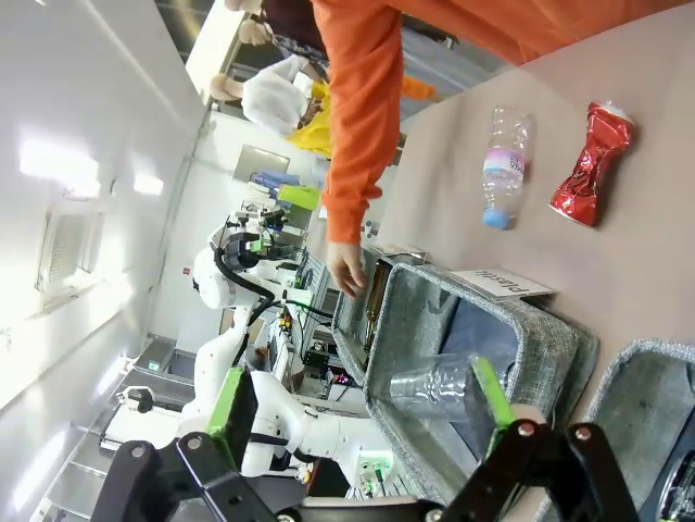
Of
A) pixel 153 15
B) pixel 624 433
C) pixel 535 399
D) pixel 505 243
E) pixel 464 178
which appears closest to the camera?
pixel 624 433

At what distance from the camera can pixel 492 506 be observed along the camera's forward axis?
72 mm

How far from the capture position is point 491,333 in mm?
454

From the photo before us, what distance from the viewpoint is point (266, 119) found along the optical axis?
84.56 inches

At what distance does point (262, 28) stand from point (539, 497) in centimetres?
264.9

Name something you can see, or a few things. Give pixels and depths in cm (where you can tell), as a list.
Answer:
- small clear bottle (503, 168)
- grey basket (652, 409): 21.3 cm
- shiny red crushed can (590, 166): 31.1 cm

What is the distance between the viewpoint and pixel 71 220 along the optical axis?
2.44 meters

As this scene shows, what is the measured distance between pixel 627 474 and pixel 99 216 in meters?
3.65

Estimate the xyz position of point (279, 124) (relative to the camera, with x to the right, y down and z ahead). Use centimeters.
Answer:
(-40.4, -85.3, 218.7)

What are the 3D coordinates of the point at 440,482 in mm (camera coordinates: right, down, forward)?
(101, 234, 381)

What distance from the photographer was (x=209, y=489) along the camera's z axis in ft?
0.25

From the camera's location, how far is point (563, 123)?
411 mm

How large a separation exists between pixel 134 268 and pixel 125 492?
4783 mm

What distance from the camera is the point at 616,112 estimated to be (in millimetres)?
287

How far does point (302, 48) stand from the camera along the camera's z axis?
178.9 cm

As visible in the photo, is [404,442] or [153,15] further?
[153,15]

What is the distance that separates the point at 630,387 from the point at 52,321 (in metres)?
3.30
